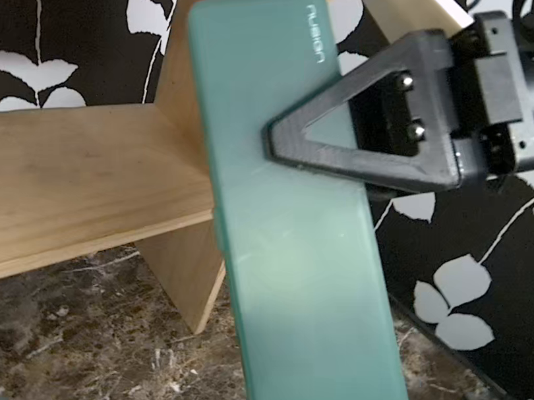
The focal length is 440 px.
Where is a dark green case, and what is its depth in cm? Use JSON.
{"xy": [327, 399], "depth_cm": 18.5}
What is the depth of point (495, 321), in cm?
73.7
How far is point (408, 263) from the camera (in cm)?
82.1
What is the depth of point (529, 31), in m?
0.24
